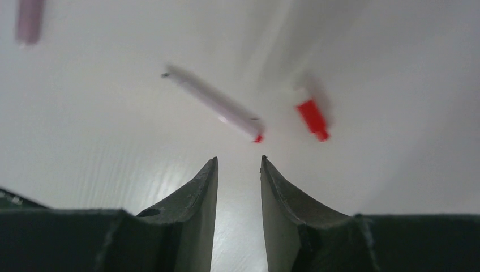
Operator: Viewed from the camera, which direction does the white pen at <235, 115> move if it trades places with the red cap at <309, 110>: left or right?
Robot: right
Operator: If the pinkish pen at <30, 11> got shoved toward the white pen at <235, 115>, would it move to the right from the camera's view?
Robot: yes
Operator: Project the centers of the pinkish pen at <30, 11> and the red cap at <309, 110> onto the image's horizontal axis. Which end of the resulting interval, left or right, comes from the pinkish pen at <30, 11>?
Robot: left
